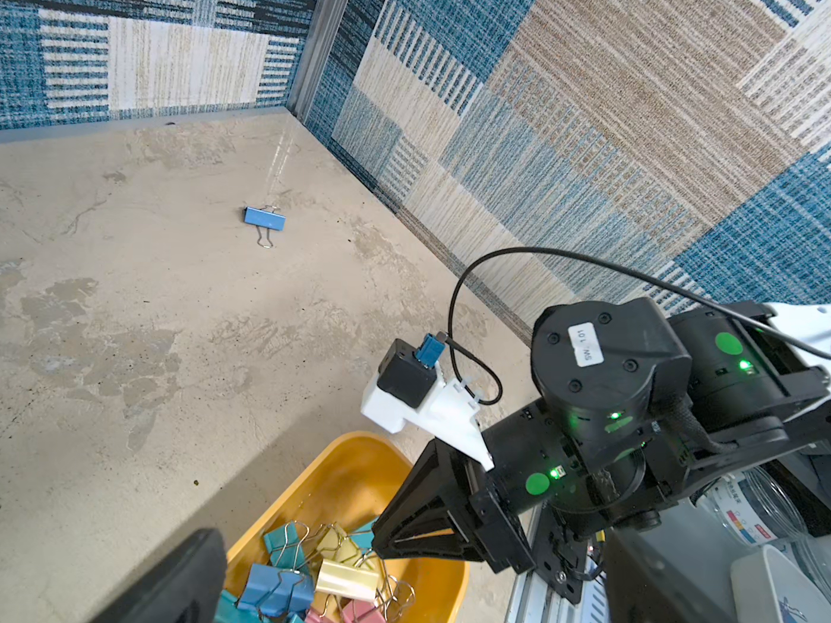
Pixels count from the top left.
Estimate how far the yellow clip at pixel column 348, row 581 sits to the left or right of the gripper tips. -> About 5.4 cm left, I think.
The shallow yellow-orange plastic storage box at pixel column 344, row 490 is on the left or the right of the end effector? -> Going by the photo, left.
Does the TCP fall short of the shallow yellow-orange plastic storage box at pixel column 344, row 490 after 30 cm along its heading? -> No.
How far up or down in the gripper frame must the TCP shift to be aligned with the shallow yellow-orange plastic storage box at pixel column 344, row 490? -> Move 23.1 cm down.
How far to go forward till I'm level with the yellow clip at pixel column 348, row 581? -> 12.7 cm in the pointing direction.
